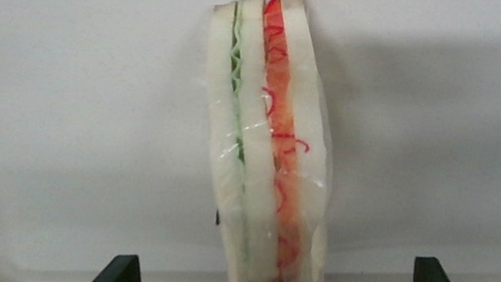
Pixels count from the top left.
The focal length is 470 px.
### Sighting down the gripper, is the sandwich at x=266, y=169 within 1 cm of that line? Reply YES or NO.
NO

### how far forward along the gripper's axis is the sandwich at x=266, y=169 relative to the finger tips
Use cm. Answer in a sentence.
I'd say 3.1 cm.

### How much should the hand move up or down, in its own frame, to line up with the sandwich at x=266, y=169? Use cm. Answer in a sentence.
Move the gripper 2.6 cm up.

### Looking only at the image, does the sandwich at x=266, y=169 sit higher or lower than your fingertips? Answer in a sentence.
In the image, the sandwich at x=266, y=169 appears higher than the fingertips.

